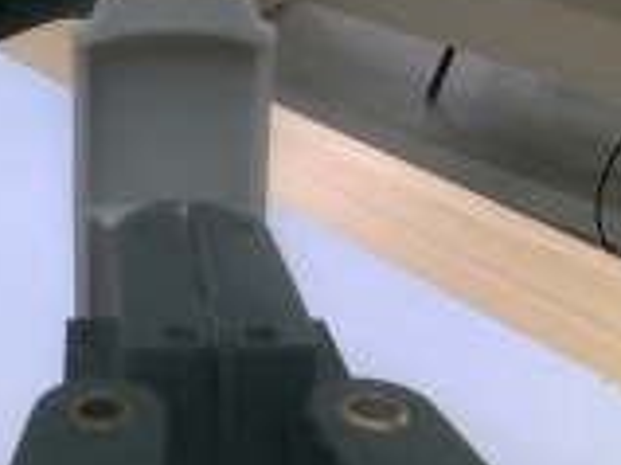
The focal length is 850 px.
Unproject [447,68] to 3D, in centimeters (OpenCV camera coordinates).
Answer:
(28.3, -35.8, 196.4)

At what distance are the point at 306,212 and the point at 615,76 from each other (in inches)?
43.83

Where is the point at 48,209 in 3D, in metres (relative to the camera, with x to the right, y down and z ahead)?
(-0.114, -0.010, 0.358)

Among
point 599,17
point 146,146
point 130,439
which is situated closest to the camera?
point 130,439

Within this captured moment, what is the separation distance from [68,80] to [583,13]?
1.074 metres

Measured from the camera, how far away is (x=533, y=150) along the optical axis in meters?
1.744

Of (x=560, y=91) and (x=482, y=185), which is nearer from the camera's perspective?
(x=482, y=185)

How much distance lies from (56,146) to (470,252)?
0.650ft

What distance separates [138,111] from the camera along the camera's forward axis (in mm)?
150

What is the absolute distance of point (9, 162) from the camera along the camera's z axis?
14.95 inches

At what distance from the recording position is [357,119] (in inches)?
69.55

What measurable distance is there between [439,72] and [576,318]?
1.615 metres

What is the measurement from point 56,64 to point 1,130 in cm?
11.3

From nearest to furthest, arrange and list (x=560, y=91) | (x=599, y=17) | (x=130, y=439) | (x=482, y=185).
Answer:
(x=130, y=439) → (x=599, y=17) → (x=482, y=185) → (x=560, y=91)

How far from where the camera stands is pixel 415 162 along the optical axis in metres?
1.660

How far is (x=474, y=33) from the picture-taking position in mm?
1487

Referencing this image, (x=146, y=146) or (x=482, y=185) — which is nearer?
(x=146, y=146)

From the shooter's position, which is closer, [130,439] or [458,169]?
[130,439]

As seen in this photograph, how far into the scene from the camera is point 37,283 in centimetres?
32.2

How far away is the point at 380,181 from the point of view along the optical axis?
44.7cm

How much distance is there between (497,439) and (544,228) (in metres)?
0.159

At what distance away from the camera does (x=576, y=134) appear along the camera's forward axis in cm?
180.1

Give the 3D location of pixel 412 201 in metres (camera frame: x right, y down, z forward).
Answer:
(0.046, -0.015, 0.436)
